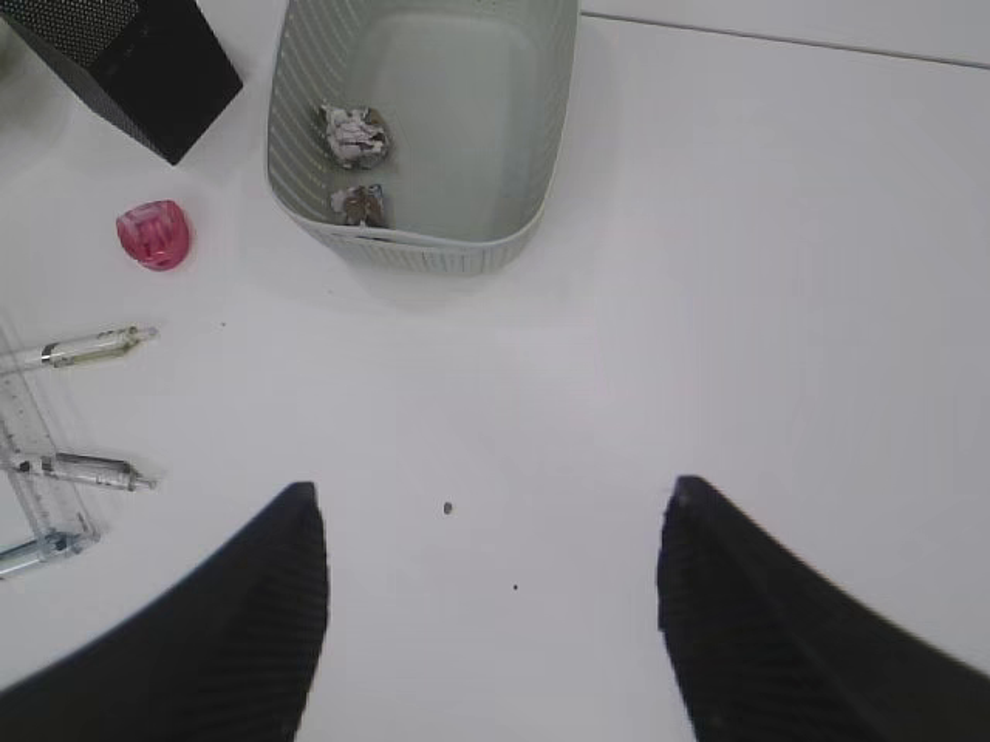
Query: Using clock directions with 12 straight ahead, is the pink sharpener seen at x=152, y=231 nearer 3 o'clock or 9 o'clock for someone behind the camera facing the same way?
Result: 9 o'clock
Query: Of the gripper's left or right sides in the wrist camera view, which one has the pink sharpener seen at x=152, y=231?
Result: left
